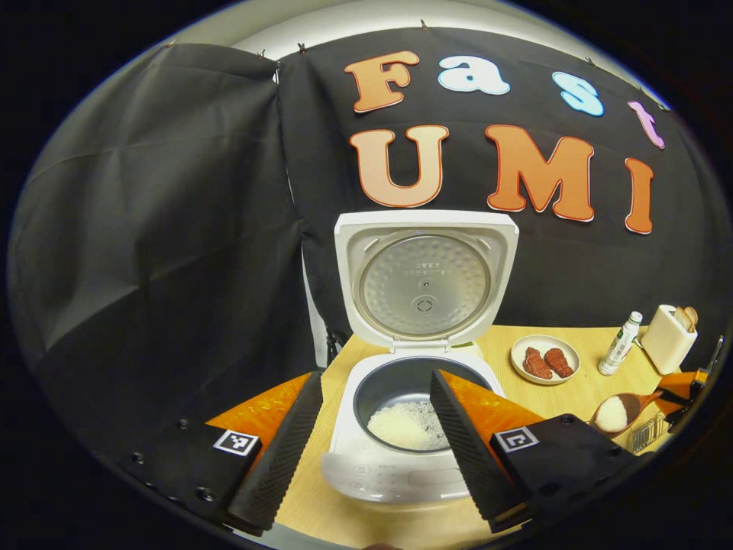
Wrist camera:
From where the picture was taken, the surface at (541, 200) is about 56.5 cm away.
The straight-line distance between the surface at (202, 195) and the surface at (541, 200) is 99.2 cm.
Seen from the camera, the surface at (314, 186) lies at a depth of 91.2 cm.
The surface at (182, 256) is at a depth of 50.8 cm.
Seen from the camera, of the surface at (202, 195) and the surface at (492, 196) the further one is the surface at (492, 196).
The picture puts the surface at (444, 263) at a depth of 31.6 cm.
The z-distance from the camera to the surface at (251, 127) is 67.2 cm.
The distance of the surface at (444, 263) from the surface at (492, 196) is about 49.3 cm.
